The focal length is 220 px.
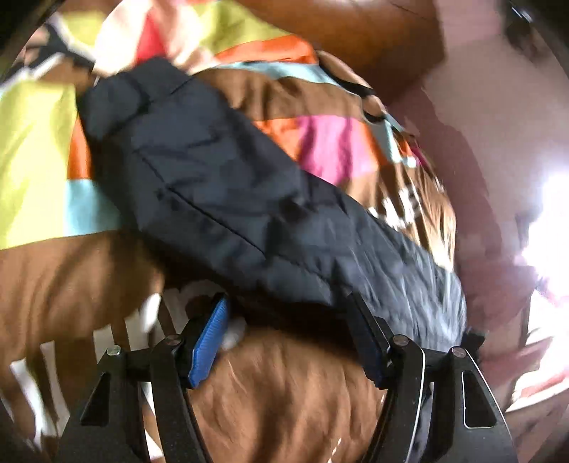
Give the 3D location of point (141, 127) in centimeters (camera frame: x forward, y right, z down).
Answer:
(9.3, -8.3, -6.4)

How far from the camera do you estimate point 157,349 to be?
6.1cm

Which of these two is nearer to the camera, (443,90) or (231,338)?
(231,338)

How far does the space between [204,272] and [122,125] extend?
0.334 feet

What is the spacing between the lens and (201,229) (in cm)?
10.7

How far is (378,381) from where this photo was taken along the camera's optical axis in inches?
2.45

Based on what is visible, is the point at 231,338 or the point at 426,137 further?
the point at 426,137

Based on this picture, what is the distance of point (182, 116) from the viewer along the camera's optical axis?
0.12m

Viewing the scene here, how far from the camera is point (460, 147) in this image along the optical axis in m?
0.76

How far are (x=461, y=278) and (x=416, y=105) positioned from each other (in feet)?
3.10

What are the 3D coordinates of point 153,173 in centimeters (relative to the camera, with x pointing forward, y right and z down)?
(9.7, -7.0, -3.5)

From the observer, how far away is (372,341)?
0.08m

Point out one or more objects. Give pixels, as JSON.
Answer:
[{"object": "bedspread", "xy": [53, 267]}]

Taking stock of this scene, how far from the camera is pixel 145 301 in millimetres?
86

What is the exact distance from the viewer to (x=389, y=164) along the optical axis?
335mm

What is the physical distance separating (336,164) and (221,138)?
0.522 feet

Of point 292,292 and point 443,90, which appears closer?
point 292,292

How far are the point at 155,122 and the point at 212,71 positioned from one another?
0.313 ft
